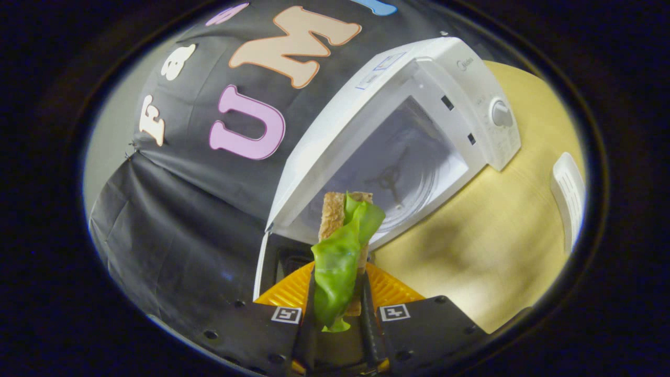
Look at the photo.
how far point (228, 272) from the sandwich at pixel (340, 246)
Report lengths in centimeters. They're about 74.0cm apart.
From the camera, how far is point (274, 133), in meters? Depth: 0.513m.
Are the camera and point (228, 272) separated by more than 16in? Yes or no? yes
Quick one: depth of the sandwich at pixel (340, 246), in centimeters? That's 10.9cm.
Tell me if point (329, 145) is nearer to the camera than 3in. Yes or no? no
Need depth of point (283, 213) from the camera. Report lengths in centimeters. Around 22.7cm.
